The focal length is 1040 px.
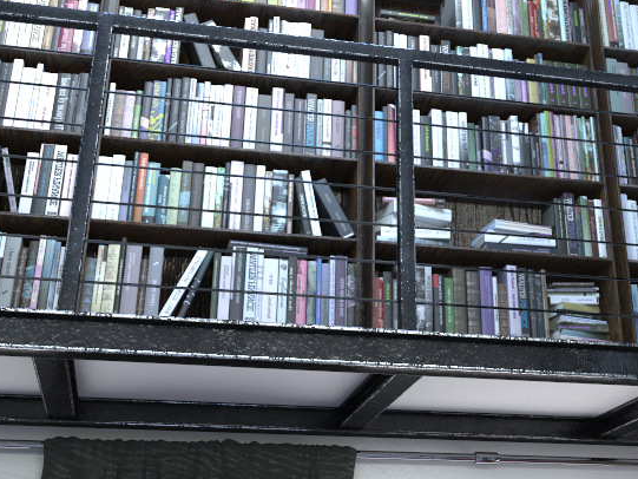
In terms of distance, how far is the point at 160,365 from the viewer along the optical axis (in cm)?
294

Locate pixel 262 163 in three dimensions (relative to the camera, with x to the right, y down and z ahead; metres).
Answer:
(-0.19, -0.26, 3.56)

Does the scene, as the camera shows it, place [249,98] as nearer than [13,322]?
No

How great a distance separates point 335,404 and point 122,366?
0.76 metres

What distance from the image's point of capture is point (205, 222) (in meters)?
3.39

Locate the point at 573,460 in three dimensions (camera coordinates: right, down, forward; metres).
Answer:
(0.85, 0.73, 3.52)

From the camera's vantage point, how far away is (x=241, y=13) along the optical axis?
3722mm

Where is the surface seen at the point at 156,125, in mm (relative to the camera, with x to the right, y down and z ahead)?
(-534, -376, 3468)

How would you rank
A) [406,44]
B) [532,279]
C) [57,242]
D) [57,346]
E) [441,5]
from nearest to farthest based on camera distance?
1. [57,346]
2. [57,242]
3. [532,279]
4. [406,44]
5. [441,5]

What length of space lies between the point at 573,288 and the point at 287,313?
99 centimetres

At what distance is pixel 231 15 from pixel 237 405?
1364 mm

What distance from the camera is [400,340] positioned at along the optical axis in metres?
2.67

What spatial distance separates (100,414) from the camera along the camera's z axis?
11.0 feet

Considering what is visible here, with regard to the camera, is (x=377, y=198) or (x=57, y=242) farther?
(x=377, y=198)

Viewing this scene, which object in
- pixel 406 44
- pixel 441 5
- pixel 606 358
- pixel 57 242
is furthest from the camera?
pixel 441 5

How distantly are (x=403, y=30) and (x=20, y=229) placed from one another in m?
1.50

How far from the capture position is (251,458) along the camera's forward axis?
3333 millimetres

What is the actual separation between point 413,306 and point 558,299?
102 cm

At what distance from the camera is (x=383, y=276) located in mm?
3425

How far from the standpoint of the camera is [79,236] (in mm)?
2607

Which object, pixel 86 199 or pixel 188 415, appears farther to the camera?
pixel 188 415

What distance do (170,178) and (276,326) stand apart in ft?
3.26

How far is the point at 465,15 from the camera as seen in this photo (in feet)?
12.6
